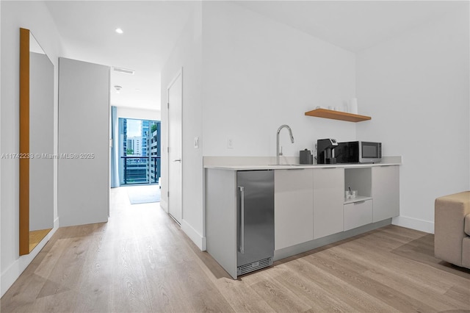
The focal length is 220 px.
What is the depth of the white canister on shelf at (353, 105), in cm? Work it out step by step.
Endpoints: (353, 97), (354, 113)
Real size ≈ 23.7 cm
Apparent size = √((354 − 353)² + (113 − 97)²) = 16 px
Depth = focal length × real size / apparent size = 220 × 23.7 / 16 = 325.9 cm
